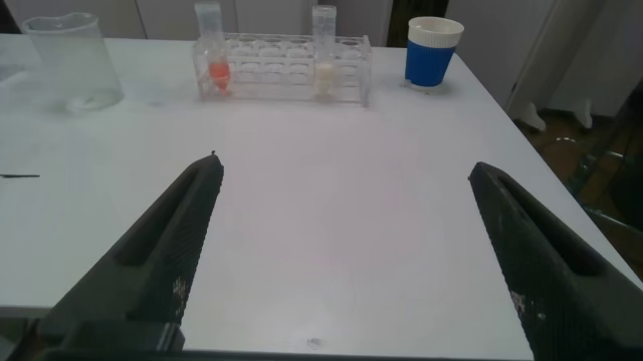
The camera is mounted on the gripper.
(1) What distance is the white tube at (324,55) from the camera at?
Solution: 44.0 cm
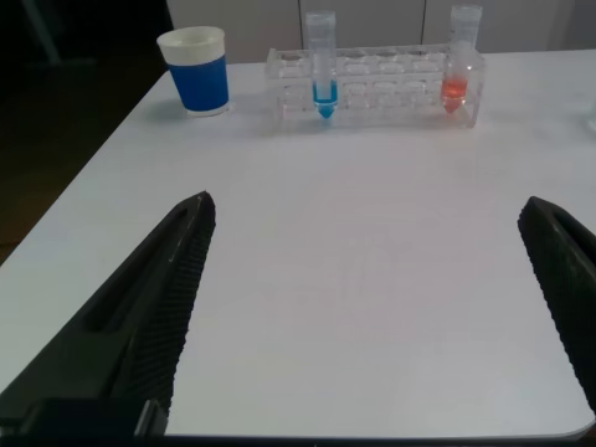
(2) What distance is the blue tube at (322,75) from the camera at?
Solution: 42.9 cm
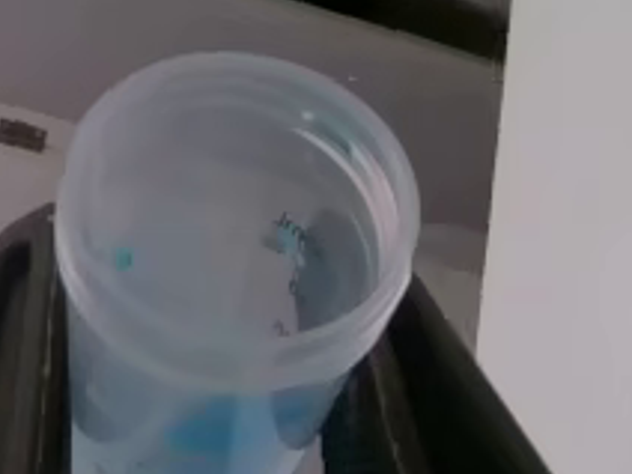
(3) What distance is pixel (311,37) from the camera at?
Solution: 109.6 cm
